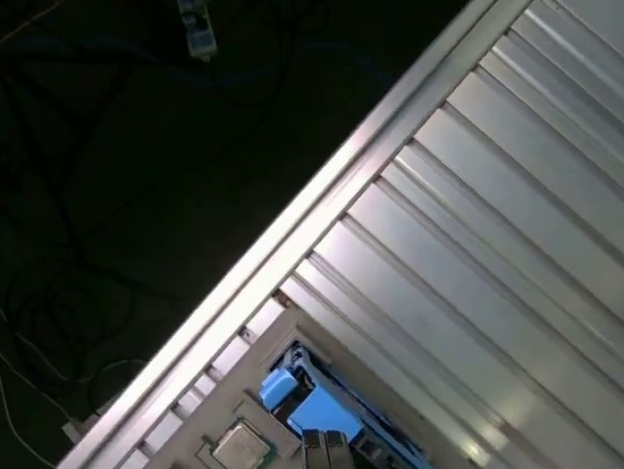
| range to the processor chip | 32.8cm |
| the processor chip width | 3.3cm |
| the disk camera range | 19.2cm |
